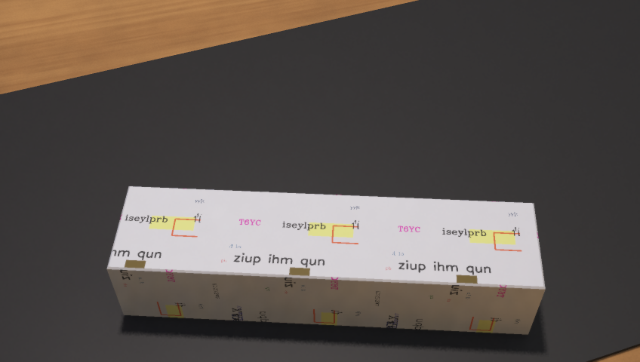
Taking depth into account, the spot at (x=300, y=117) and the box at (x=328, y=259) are 13.1 centimetres apart.
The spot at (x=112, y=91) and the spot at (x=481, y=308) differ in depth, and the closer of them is the spot at (x=481, y=308).
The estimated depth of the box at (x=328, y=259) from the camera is 35.6 centimetres.
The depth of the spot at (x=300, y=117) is 46.6 centimetres.
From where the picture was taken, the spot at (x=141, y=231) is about 36.6 centimetres away.
